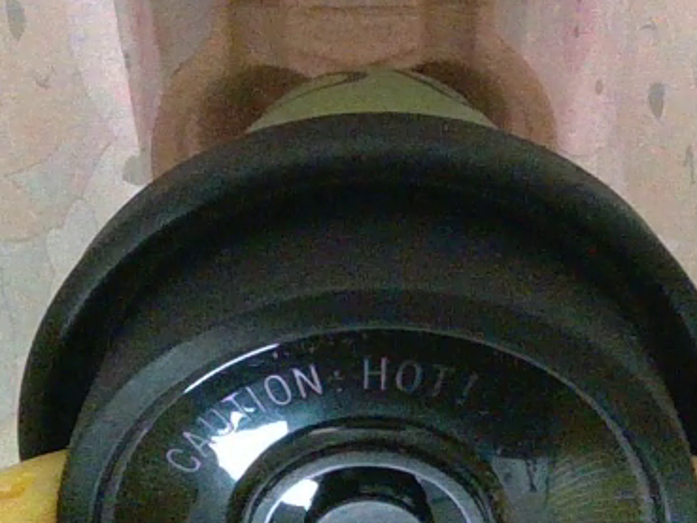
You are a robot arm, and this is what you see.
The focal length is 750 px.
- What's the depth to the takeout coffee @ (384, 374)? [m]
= 0.070
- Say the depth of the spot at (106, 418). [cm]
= 7.3
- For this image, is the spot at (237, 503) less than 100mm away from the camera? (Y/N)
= Y
